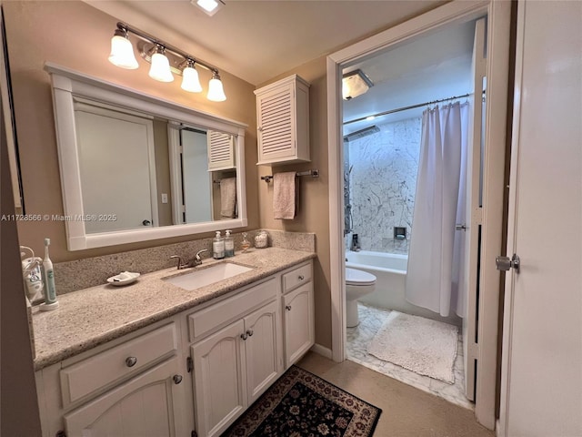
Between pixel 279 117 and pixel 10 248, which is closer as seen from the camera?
pixel 10 248

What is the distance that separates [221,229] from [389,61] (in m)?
1.73

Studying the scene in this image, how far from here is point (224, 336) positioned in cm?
113

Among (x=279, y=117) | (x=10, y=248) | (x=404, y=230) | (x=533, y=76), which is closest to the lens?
(x=10, y=248)

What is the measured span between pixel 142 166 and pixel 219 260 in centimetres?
74

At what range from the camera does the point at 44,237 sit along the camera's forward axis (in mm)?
1043

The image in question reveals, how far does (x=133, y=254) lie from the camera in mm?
1290

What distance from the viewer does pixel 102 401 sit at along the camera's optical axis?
76 centimetres

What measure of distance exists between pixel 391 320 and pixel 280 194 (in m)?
1.66

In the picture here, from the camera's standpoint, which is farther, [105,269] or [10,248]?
[105,269]

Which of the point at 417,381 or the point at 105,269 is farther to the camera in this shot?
the point at 417,381

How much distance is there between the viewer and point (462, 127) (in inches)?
84.0

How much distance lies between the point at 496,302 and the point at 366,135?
2449 millimetres

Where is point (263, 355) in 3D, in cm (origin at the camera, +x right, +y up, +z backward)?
(-16, -79, -136)

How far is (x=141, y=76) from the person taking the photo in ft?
4.38

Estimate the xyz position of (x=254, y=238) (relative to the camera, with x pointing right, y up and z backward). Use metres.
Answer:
(-0.32, -0.17, -2.02)

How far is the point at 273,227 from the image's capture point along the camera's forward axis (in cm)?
203

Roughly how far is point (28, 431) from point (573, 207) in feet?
3.55

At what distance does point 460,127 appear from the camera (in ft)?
7.01

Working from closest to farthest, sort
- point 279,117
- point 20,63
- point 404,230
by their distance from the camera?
point 20,63 → point 279,117 → point 404,230

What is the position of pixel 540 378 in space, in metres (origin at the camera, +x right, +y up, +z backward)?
(0.70, -0.45, -0.66)

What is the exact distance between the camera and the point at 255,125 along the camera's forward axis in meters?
1.99

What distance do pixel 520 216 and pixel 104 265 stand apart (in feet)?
5.96
